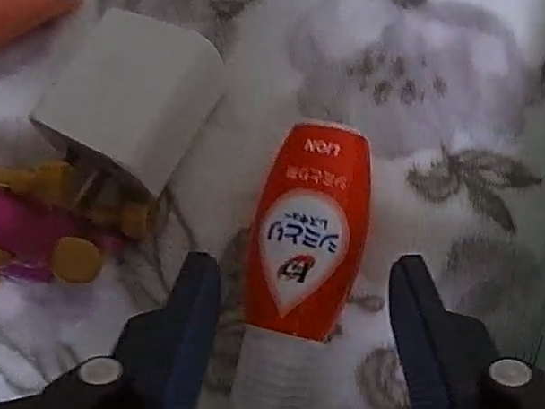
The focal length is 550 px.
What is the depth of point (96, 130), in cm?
13.3
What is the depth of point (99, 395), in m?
0.070
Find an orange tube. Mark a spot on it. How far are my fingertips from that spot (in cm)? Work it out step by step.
Where the fingertips would meet: at (302, 274), depth ~ 12.9 cm
Orange tube: at (311, 221), depth ~ 12.8 cm
Forward = object depth - fingertip depth = 12.8 - 12.9 = -0.1 cm
Right of the fingertips ~ 0.2 cm
Down from the fingertips ~ -1.4 cm
Total distance = sqrt(forward**2 + right**2 + down**2) = sqrt((-0.1)**2 + 0.2**2 + (-1.4)**2) = 1.4 cm
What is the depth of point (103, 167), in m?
0.136
